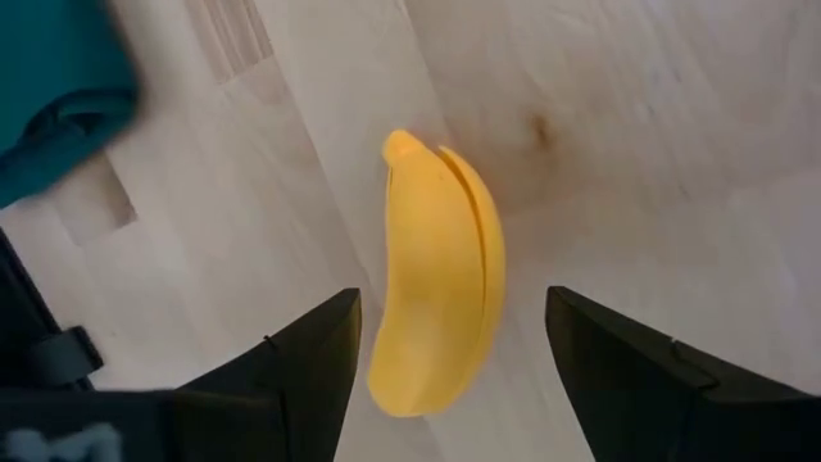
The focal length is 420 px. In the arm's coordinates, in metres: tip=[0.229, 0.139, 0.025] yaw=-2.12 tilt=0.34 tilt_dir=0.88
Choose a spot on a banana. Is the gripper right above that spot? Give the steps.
Banana: pixel (434, 289)
Going straight down, the gripper lands at: (464, 284)
Gap right in the picture: about -0.009 m
Gap up in the picture: about -0.003 m
Picture right, in the arm's axes = (cos(yaw), sin(yaw)) = (cos(-2.12), sin(-2.12)) = (-0.522, -0.853)
Picture up, in the arm's axes = (-sin(yaw), cos(yaw)) = (0.853, -0.522)
Move = gap right * picture right + gap up * picture up = -0.009 * (-0.522, -0.853) + (-0.003) * (0.853, -0.522) = (0.002, 0.009) m
Target = tip + move = (0.229, 0.139) + (0.002, 0.009) = (0.231, 0.148) m
Length of the move = sqrt(0.002^2 + 0.009^2) = 0.009 m
Lined up (within 0.02 m)? 0.009 < 0.02, so yes
